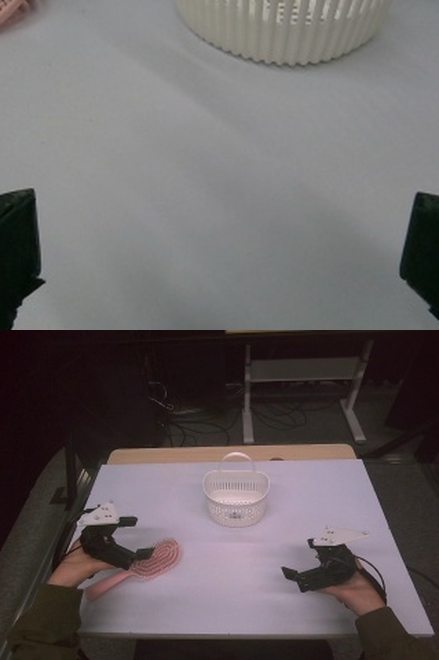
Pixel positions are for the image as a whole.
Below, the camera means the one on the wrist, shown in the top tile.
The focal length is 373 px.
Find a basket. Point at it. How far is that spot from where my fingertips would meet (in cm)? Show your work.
Where the fingertips would meet: pixel (211, 194), depth ≈ 11.2 cm
Basket: pixel (286, 10), depth ≈ 19.9 cm
Forward = object depth − fingertip depth = 19.9 − 11.2 = 8.7 cm
Right of the fingertips ≈ 4.7 cm
Down from the fingertips ≈ -9.3 cm
Straight-line distance = √(forward² + right² + down²) = √(8.7² + 4.7² + (-9.3)²) = 13.6 cm
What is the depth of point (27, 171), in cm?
19.8
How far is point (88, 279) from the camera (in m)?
0.159
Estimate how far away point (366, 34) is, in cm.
22.5
